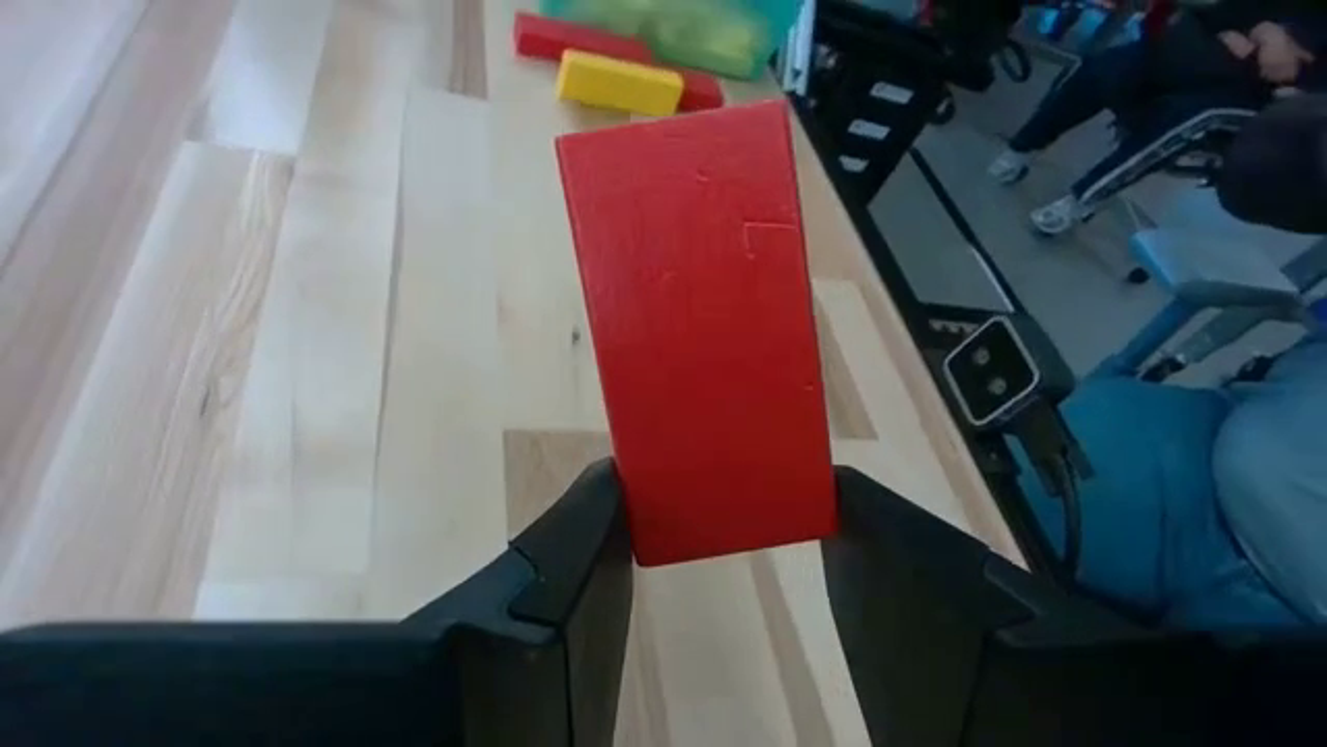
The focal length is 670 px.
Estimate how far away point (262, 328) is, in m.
0.245
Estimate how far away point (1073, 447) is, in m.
0.302
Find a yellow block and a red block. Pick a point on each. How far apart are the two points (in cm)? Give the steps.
Yellow block: pixel (602, 81), depth ≈ 40.9 cm
Red block: pixel (679, 185), depth ≈ 8.5 cm
Gap across the image ≈ 16.3 cm
Depth gap = 40.9 - 8.5 = 32.4 cm
Total distance = sqrt(gap across the image^2 + depth gap^2) = sqrt(16.3^2 + 32.4^2) = 36.3 cm
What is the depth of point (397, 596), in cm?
20.4
